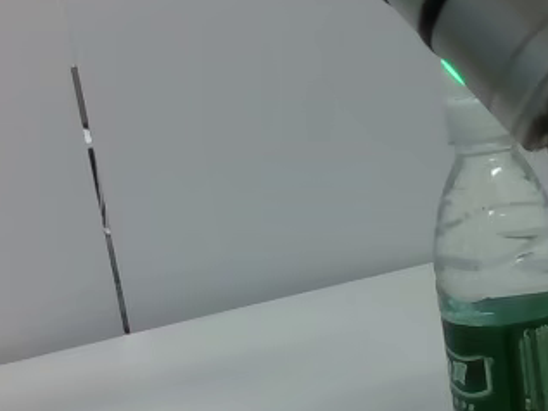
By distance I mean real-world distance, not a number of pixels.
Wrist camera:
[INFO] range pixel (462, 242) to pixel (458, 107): 6 cm
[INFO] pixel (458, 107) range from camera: 44 cm
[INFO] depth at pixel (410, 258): 92 cm
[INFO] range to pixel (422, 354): 67 cm
